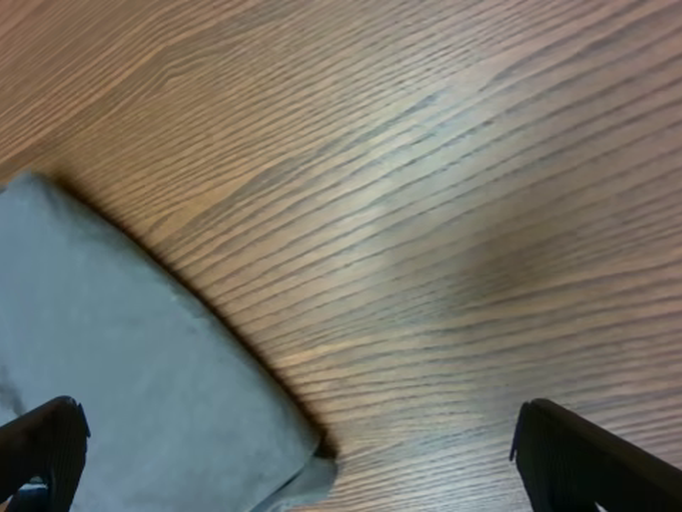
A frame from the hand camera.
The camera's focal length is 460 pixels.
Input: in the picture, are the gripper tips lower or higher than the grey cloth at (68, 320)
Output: lower
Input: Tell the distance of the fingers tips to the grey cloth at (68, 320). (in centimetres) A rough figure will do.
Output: 30 centimetres
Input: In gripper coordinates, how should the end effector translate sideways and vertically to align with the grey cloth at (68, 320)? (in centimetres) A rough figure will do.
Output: left by 17 centimetres / down by 12 centimetres
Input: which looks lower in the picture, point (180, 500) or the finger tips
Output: point (180, 500)
